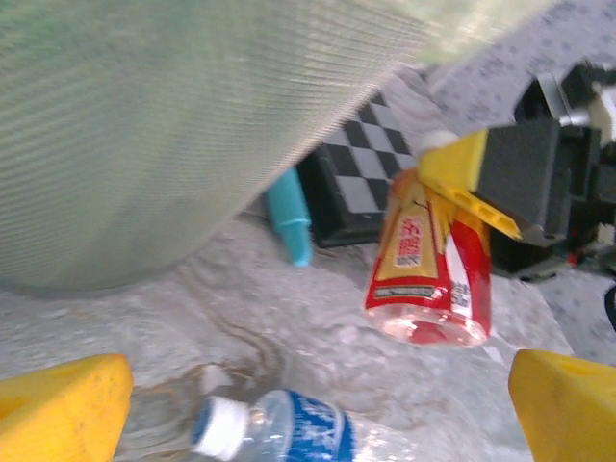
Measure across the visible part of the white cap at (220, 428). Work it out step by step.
True size ≈ 2.9 cm
Opposite edges: (197, 422), (245, 435)
Size in the image = √((245 - 197)² + (435 - 422)²) = 50 px
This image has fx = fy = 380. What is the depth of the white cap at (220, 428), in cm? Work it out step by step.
Depth = focal length · true size / size in the image = 380 · 2.9 / 50 = 22.0 cm
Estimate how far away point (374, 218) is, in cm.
37.7
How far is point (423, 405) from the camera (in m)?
0.358
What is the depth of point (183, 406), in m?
0.238
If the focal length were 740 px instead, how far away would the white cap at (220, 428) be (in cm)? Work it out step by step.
Depth = focal length · true size / size in the image = 740 · 2.9 / 50 = 42.9 cm
